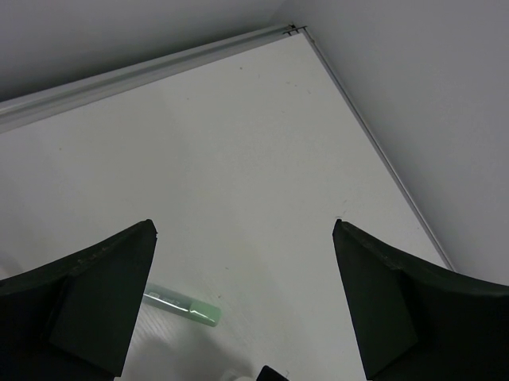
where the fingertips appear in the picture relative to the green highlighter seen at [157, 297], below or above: above
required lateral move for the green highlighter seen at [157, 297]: left
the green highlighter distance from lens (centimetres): 37.1
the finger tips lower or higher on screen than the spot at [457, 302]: higher
